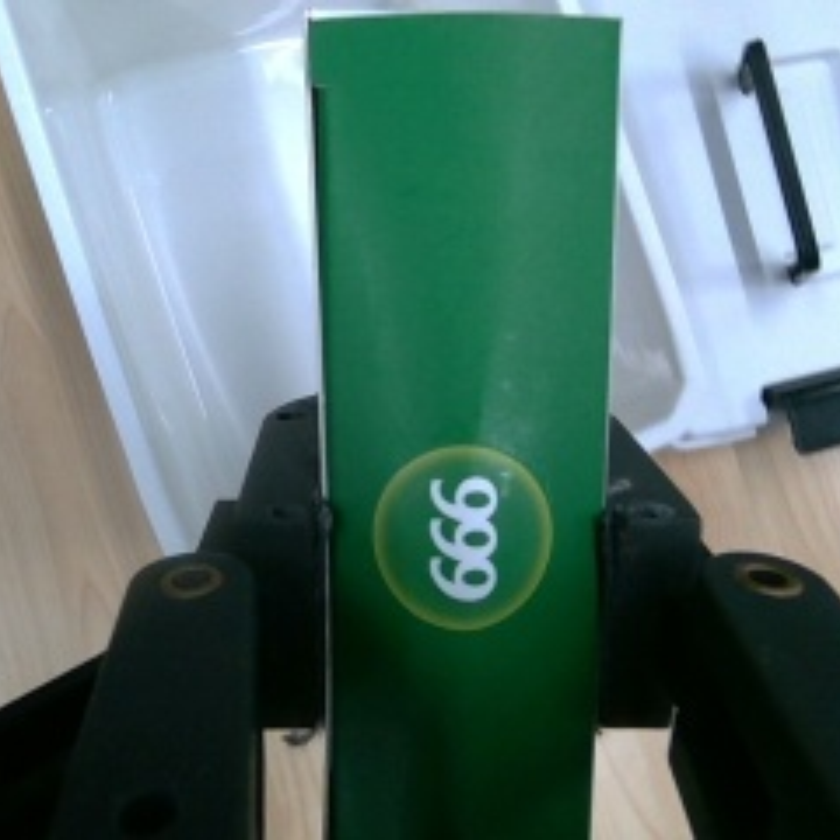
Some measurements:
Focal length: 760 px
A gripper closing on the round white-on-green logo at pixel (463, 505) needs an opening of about 1.8 centimetres.
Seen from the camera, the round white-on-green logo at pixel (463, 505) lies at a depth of 7.8 centimetres.
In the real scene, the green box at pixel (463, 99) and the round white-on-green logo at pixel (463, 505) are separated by 4.0 centimetres, point to point.
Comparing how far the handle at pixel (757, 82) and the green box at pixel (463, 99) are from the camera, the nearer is the green box.
